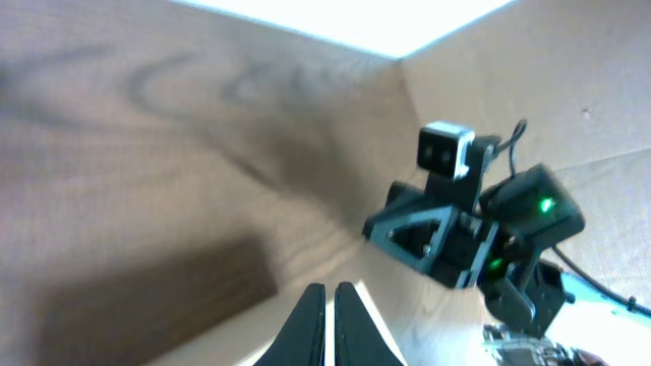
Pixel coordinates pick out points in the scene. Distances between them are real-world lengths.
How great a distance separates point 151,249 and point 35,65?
0.480 ft

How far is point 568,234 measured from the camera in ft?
0.964

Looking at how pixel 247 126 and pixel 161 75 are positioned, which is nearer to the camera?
pixel 161 75

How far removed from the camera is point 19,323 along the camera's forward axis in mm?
181

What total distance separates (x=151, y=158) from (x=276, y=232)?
0.148 meters

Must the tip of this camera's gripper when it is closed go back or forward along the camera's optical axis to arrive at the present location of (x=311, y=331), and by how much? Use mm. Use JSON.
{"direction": "back", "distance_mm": 30}

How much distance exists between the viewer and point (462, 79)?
838 millimetres

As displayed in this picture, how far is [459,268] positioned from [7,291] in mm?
294

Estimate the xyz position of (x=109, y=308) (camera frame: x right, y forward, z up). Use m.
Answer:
(-0.144, 0.216, -0.082)

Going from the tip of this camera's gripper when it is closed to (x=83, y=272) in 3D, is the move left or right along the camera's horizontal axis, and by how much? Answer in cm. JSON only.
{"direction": "left", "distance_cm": 15.6}

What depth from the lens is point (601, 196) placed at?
2.369 feet

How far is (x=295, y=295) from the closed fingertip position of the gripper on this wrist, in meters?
0.281

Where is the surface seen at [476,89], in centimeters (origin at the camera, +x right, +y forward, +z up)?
(37.3, 82.4, 23.5)

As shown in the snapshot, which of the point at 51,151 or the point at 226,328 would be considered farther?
the point at 226,328

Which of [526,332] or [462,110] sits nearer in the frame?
[526,332]

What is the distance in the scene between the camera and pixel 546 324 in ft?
1.035

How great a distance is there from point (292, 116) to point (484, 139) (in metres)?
0.250

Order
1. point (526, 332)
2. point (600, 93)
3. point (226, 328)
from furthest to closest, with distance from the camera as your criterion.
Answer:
point (600, 93) > point (526, 332) > point (226, 328)

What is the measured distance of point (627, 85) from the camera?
680mm

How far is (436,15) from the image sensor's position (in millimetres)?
748

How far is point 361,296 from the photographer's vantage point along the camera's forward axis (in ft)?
1.523

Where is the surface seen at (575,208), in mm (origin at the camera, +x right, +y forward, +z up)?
(220, 290, -22)

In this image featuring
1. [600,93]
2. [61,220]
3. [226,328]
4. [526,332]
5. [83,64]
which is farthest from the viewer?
[600,93]

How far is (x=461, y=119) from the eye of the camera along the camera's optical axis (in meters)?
0.846

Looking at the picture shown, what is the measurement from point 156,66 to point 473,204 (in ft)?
1.001

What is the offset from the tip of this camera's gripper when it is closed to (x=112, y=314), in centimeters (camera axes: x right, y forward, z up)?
(-14.2, 12.1, -5.3)

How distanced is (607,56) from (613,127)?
150 millimetres
